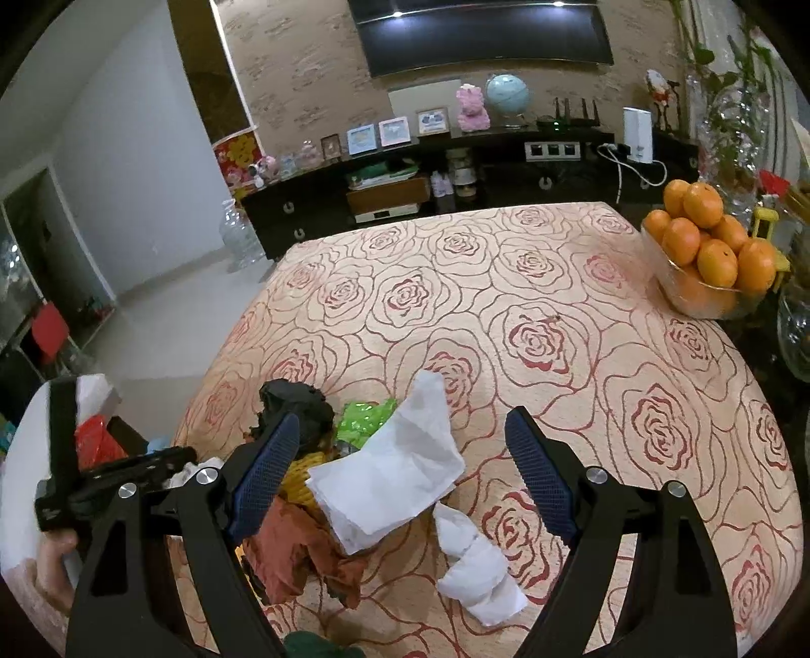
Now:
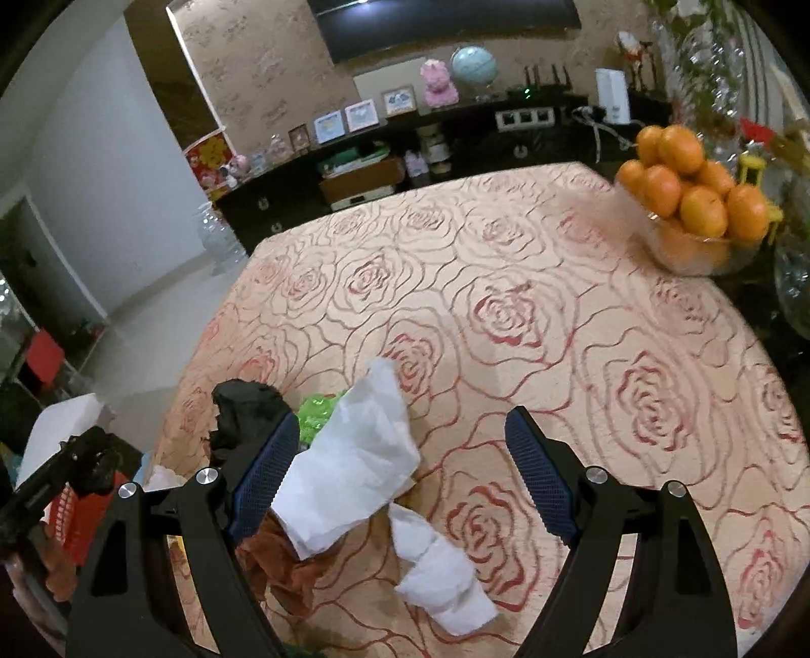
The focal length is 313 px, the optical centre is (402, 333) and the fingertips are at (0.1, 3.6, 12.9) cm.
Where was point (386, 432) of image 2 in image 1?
[438, 439]
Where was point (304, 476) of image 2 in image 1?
[362, 475]
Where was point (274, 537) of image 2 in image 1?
[324, 533]
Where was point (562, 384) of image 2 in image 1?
[585, 407]
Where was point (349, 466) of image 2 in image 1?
[404, 469]
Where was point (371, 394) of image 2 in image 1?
[427, 403]
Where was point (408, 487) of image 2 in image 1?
[449, 490]
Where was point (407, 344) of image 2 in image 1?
[447, 362]
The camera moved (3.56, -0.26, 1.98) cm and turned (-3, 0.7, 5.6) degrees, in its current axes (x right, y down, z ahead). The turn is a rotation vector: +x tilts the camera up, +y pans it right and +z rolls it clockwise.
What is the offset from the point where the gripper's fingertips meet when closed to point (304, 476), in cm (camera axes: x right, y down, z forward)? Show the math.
In image 1: (362, 475)
Lens distortion: too large to triangulate
Depth by eye ≈ 15.9 cm
Right of the camera ≈ -5.6 cm
Down from the camera ≈ 8.1 cm
From the fingertips = (right, down, depth) - fingertips = (-5.6, 8.1, 15.9) - (0.1, 3.6, 12.9) = (-5.7, 4.5, 3.0) cm
Between the fingers? no
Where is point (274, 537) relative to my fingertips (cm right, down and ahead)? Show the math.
In image 1: (324, 533)
Lens distortion: too large to triangulate
Depth by eye ≈ 13.8 cm
Right of the camera ≈ -7.3 cm
Down from the camera ≈ 11.5 cm
From the fingertips = (right, down, depth) - fingertips = (-7.3, 11.5, 13.8) - (0.1, 3.6, 12.9) = (-7.4, 7.9, 0.9) cm
Between the fingers? no
